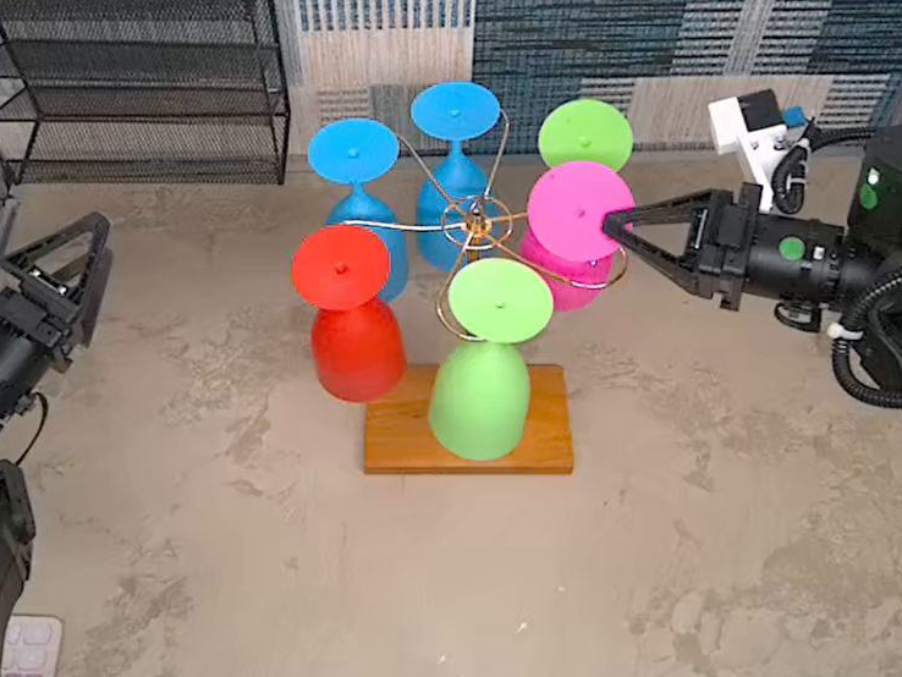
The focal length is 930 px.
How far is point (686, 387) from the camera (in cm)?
101.3
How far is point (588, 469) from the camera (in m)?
0.951
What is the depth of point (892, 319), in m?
0.547
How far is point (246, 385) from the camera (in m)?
1.023
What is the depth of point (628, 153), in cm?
74.5
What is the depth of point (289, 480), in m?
0.951
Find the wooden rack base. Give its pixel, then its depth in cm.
(394, 425), 96.9 cm
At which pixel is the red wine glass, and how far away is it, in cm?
(342, 271), 70.2 cm
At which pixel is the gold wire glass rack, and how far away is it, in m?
(479, 220), 0.735 m
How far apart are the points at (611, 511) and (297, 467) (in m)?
0.321
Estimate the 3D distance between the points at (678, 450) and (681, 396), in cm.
6.6
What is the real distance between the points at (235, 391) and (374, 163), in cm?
37.7
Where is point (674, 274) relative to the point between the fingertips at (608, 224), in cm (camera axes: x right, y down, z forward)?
3.8, 3.5, -3.4
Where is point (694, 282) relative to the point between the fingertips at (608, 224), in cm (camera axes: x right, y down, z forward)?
4.7, 4.1, -4.8
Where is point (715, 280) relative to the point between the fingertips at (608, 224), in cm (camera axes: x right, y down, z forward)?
5.5, 3.8, -6.8
